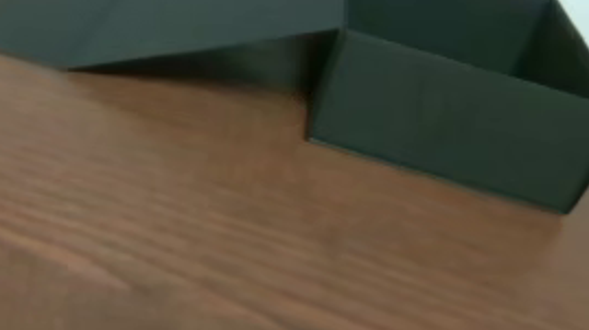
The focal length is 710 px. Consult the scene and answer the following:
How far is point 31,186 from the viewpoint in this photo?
35.7cm

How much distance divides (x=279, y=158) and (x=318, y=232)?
67 mm

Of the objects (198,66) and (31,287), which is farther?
(198,66)

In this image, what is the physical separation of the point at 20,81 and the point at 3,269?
0.161m

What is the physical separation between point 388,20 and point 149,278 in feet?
1.206

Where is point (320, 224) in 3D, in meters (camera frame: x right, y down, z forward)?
(0.013, 0.033, 0.404)

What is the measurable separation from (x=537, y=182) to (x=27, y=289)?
32.3 cm

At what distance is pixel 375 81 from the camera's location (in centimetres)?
44.2

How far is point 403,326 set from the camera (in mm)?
358

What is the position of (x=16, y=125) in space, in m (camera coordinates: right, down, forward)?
(-0.160, -0.023, 0.393)

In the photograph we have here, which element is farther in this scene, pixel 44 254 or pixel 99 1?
pixel 99 1

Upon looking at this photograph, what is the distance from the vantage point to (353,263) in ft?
1.262

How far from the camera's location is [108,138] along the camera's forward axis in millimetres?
409

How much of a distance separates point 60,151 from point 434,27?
0.359 metres

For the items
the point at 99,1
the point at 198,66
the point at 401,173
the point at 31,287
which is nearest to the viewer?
the point at 31,287

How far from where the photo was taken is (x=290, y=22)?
0.430 metres

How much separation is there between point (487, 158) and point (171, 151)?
7.86 inches

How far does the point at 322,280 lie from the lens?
36.8cm

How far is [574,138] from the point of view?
45.3 cm

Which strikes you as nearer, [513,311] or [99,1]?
[513,311]

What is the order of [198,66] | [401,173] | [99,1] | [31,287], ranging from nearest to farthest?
[31,287] < [401,173] < [198,66] < [99,1]

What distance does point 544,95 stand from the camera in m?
0.439

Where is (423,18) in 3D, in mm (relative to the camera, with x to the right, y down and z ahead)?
(107, -125, 616)
